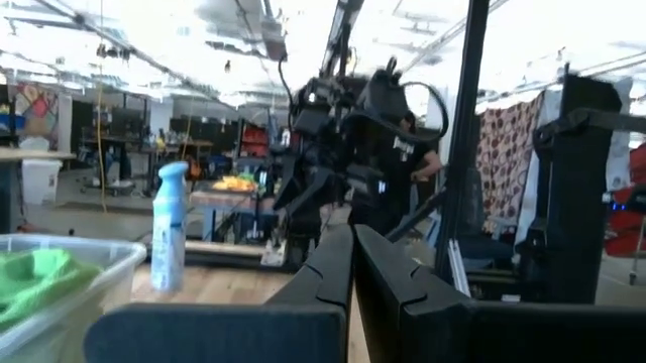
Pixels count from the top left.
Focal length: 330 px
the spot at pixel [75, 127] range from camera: 15.6 feet
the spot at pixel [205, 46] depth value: 15.4 feet
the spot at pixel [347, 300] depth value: 0.2 feet
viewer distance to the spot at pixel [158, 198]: 2.0 feet
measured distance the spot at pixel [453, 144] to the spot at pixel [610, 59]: 13.6 feet
